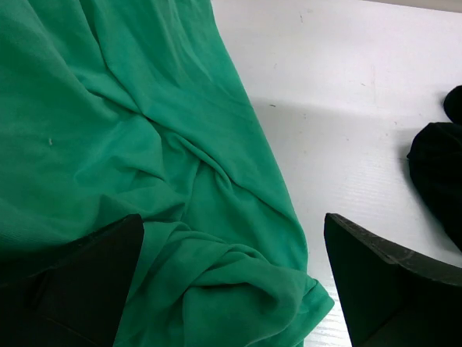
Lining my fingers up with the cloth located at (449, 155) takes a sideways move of 16.8 cm right.
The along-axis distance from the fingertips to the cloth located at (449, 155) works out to 8.7 cm.
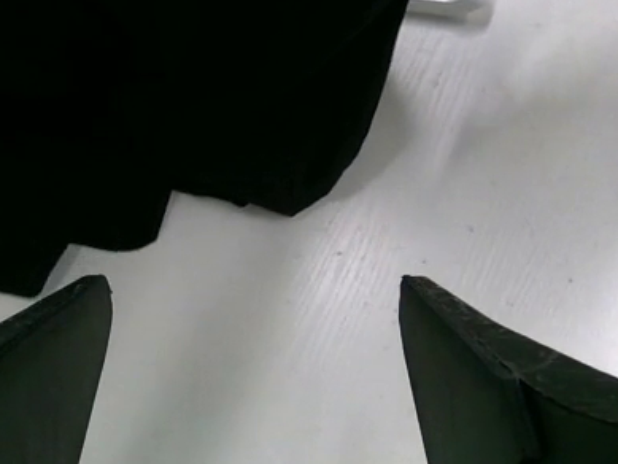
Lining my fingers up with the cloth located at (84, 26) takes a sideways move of 9.4 cm left.
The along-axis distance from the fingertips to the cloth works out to 20.5 cm.
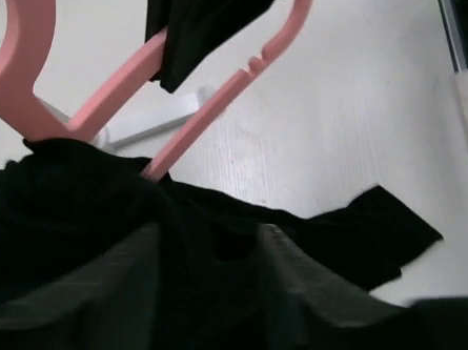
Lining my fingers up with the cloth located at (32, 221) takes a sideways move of 6.9 cm left.
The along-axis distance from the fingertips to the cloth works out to 0.9 cm.
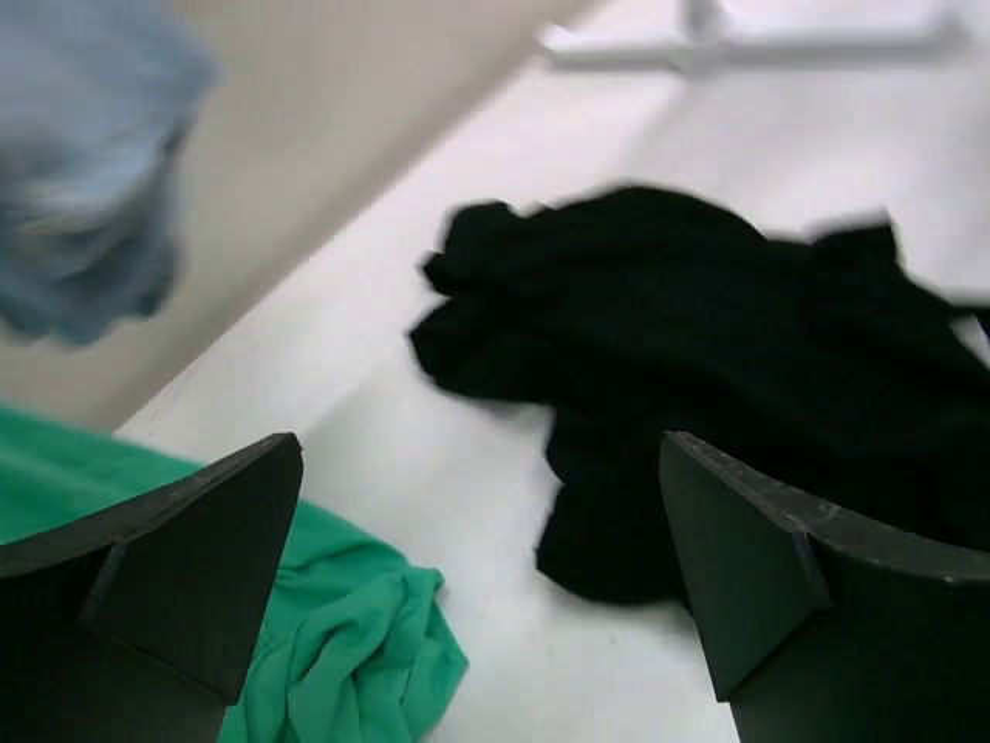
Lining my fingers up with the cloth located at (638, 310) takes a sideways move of 7.6 cm right.
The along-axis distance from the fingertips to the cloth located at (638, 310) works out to 13.6 cm.
